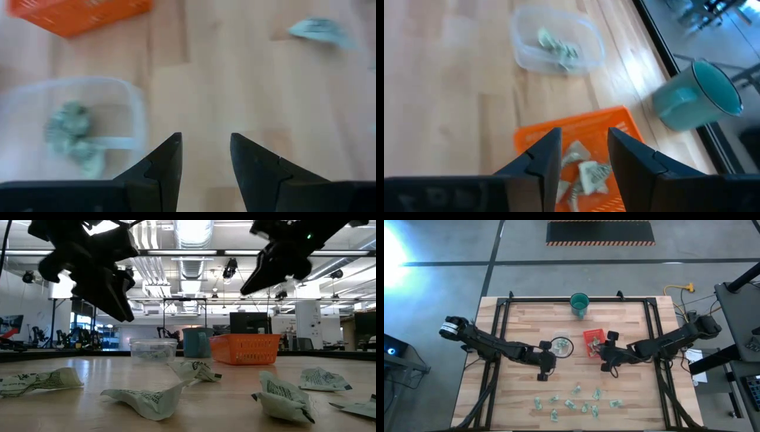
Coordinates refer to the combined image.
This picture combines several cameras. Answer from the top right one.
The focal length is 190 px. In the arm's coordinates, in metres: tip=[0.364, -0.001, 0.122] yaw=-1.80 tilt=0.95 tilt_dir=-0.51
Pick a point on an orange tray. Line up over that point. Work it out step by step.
Orange tray: pixel (583, 132)
Going straight down, the gripper lands at: (536, 179)
Gap right in the picture ≈ 0.057 m
Gap up in the picture ≈ 0.061 m
Picture right, in the arm's axes = (cos(yaw), sin(yaw)) = (cos(-1.80), sin(-1.80)) = (-0.227, -0.974)
Picture up, in the arm's axes = (-sin(yaw), cos(yaw)) = (0.974, -0.227)
Move = gap right × picture right + gap up × picture up = 0.057 × (-0.227, -0.974) + 0.061 × (0.974, -0.227) = (0.046, -0.069) m
Target = tip + move = (0.364, -0.001) + (0.046, -0.069) = (0.410, -0.070) m
Length of the move = √(0.046² + (-0.069)²) = 0.083 m
Lined up to begin with (within 0.02 m)? 0.083 ≥ 0.02, so no
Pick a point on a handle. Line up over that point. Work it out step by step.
Handle: pixel (686, 95)
Going straight down, the gripper lands at: (536, 179)
Gap right in the picture ≈ 0.204 m
Gap up in the picture ≈ 0.123 m
Picture right, in the arm's axes = (cos(yaw), sin(yaw)) = (cos(-1.80), sin(-1.80)) = (-0.227, -0.974)
Picture up, in the arm's axes = (-sin(yaw), cos(yaw)) = (0.974, -0.227)
Move = gap right × picture right + gap up × picture up = 0.204 × (-0.227, -0.974) + 0.123 × (0.974, -0.227) = (0.073, -0.227) m
Target = tip + move = (0.364, -0.001) + (0.073, -0.227) = (0.437, -0.228) m
Length of the move = √(0.073² + (-0.227)²) = 0.238 m
Lined up to begin with (within 0.02 m)? 0.238 ≥ 0.02, so no
